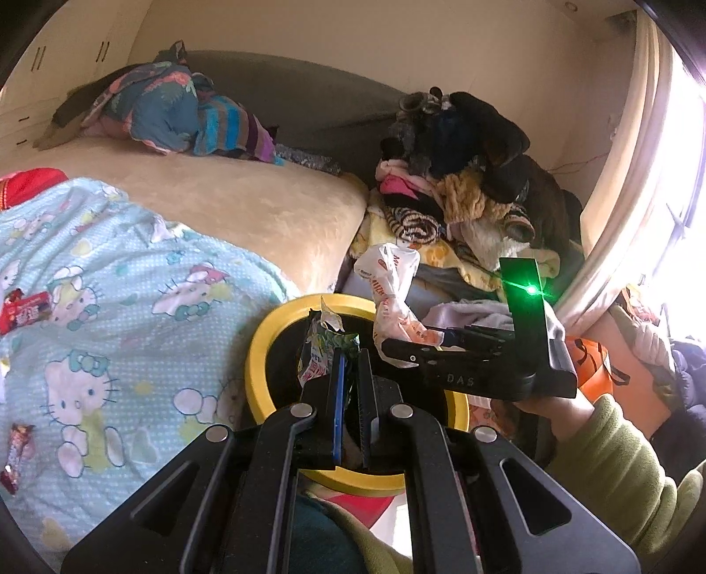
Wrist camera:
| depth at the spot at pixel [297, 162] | 122.3 centimetres. |
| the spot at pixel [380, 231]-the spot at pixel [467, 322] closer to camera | The spot at pixel [467, 322]. |
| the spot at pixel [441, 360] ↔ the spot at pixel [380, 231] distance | 83.5 centimetres. |
